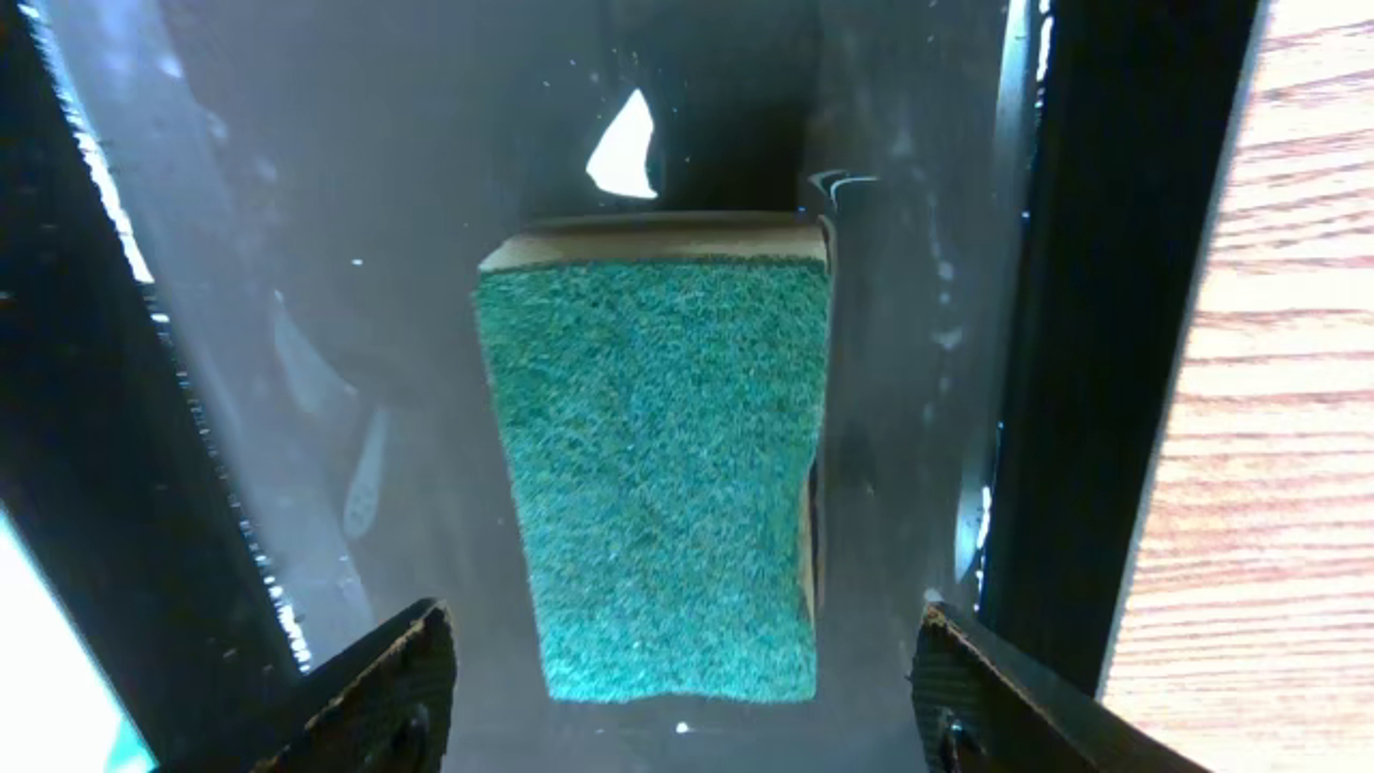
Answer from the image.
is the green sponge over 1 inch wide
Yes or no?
yes
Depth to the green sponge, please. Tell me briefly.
It's about 4.4 inches away.
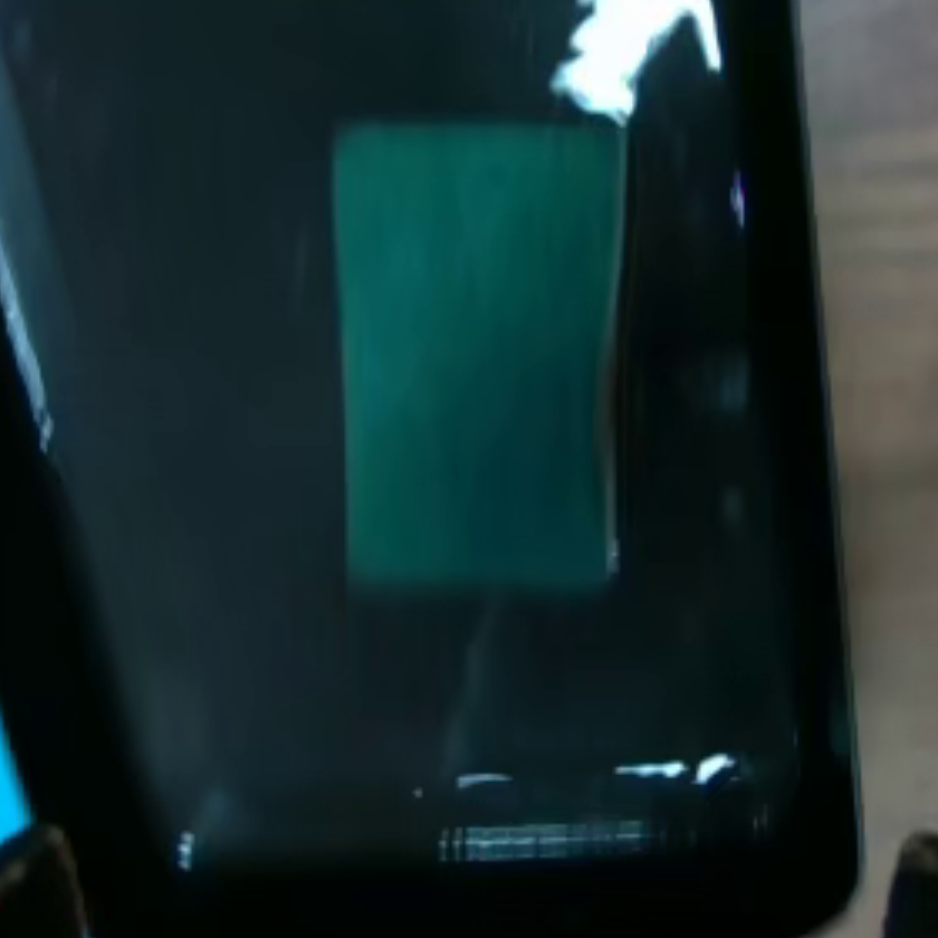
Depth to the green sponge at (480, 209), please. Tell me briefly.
It's about 8.2 inches away.
